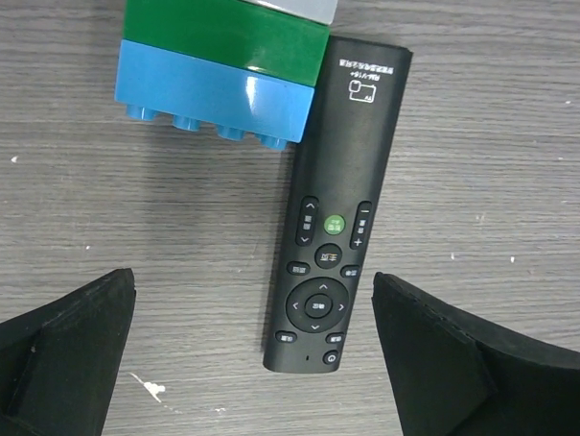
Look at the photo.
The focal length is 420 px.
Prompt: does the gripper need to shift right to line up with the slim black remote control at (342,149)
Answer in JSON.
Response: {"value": true}

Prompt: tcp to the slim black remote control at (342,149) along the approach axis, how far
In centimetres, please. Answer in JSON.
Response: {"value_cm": 4.9}

